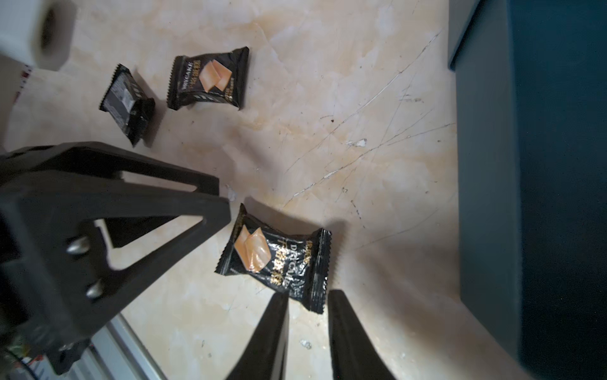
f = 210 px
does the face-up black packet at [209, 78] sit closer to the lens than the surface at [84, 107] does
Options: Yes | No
Yes
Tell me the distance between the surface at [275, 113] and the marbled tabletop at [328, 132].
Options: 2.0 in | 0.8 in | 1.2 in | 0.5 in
2.0 in
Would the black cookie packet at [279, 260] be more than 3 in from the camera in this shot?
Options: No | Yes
Yes
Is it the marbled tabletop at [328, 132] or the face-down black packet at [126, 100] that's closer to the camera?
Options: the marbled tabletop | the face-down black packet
the marbled tabletop
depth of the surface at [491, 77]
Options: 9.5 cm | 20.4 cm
9.5 cm
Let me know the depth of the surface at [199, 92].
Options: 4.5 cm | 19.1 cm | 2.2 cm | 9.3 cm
19.1 cm
